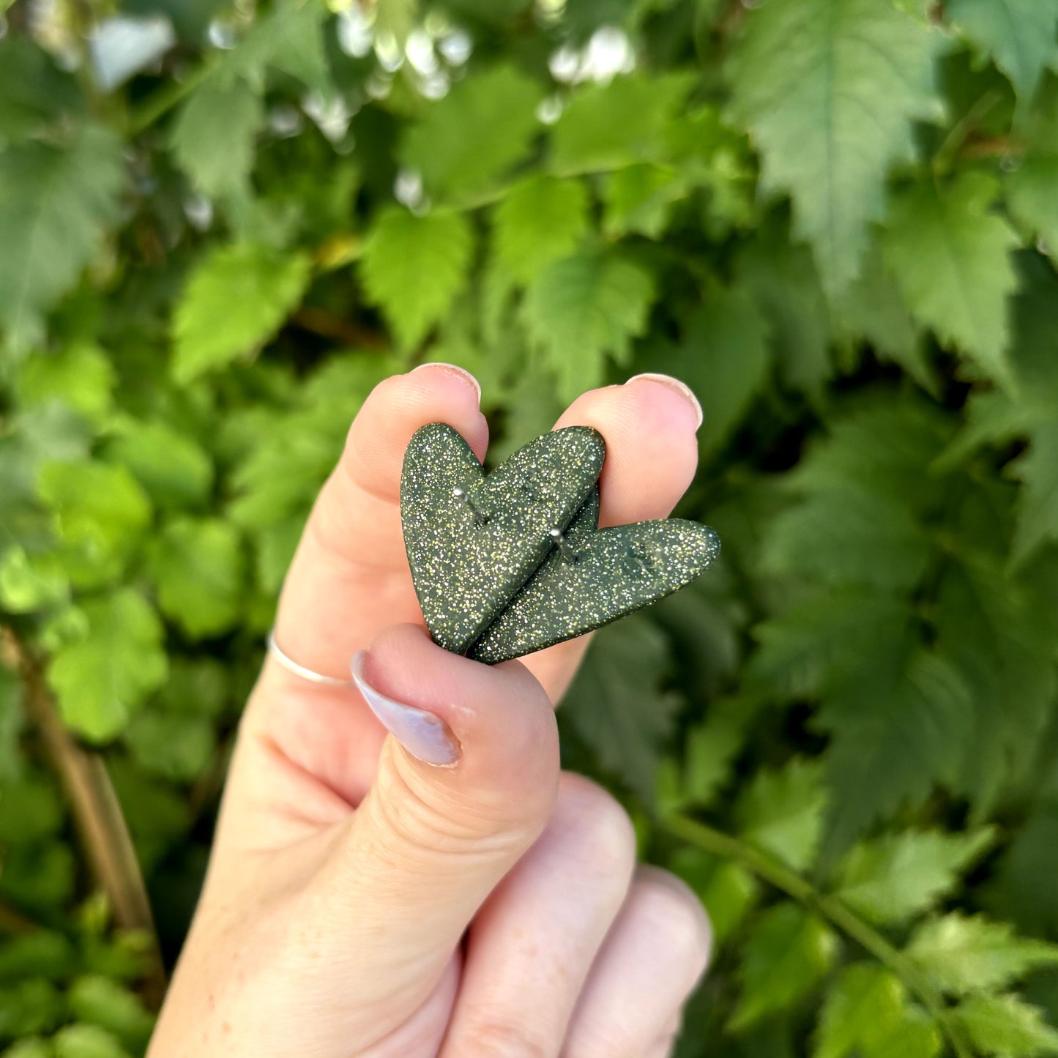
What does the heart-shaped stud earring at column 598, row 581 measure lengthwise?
about 2.6 cm

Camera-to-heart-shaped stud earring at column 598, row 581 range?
about 12.0 cm

